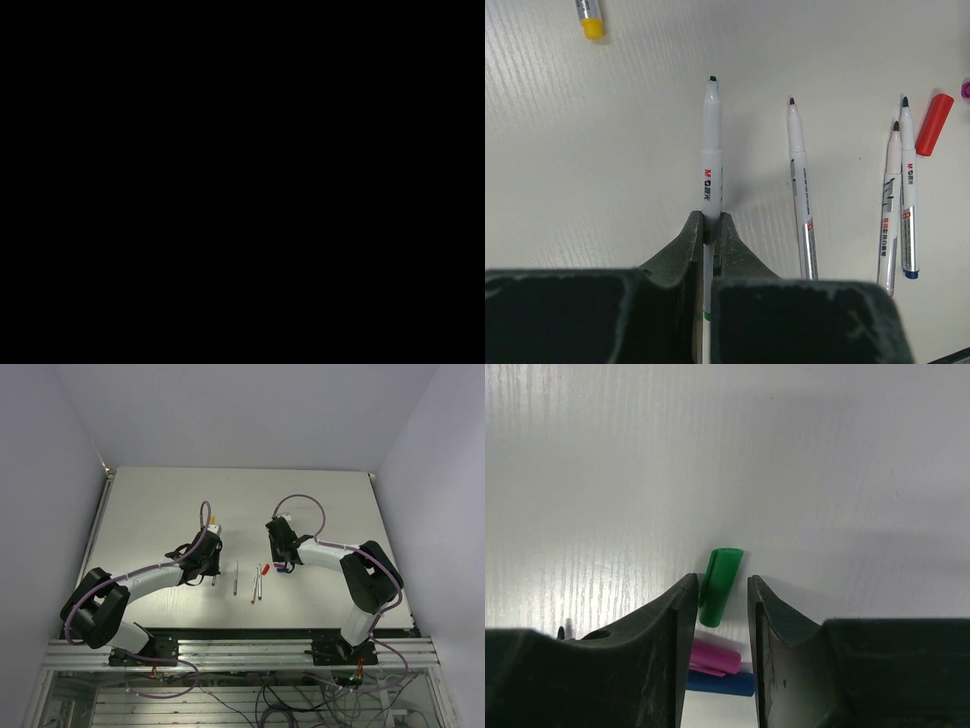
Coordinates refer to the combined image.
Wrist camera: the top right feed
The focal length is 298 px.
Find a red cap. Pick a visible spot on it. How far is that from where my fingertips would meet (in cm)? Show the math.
Where the fingertips would meet: at (729, 221), depth ≈ 14.9 cm
Red cap: at (934, 125), depth ≈ 20.3 cm
Ahead = object depth - fingertip depth = 20.3 - 14.9 = 5.4 cm
Right of the fingertips ≈ 14.2 cm
Down from the fingertips ≈ -5.9 cm
Straight-line distance = √(ahead² + right² + down²) = √(5.4² + 14.2² + (-5.9)²) = 16.3 cm
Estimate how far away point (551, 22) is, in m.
0.150
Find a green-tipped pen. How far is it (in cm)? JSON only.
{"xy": [711, 152], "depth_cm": 12.7}
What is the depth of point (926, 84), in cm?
20.3
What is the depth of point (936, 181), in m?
0.221
